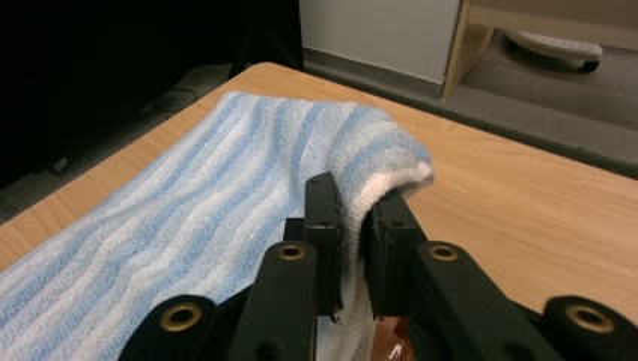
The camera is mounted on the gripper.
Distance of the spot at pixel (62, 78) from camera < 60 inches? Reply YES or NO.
YES

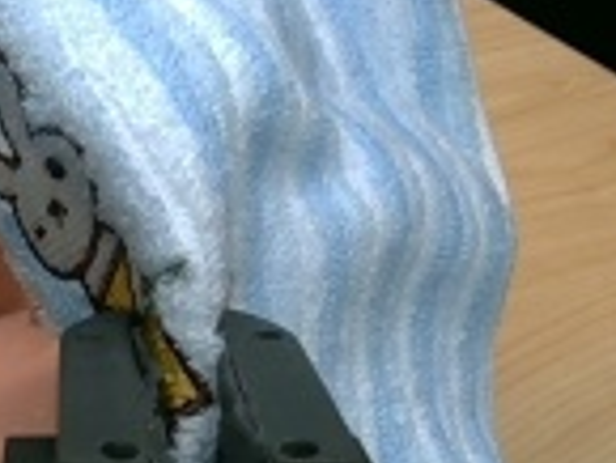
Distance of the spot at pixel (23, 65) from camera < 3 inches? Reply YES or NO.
NO

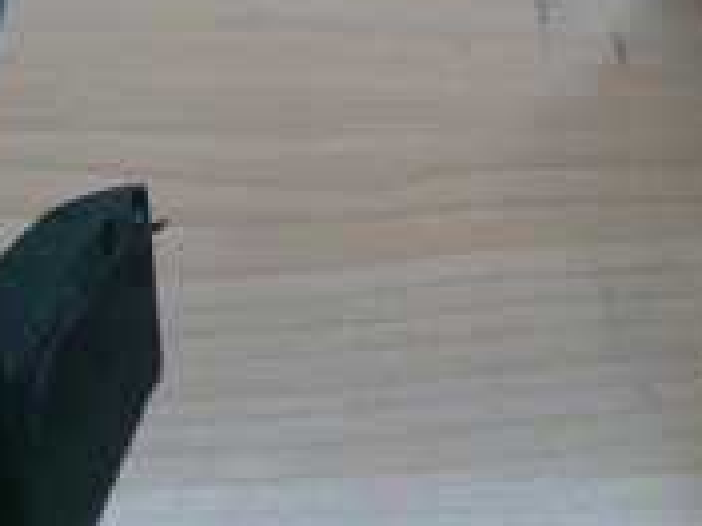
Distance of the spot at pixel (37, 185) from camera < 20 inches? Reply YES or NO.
YES

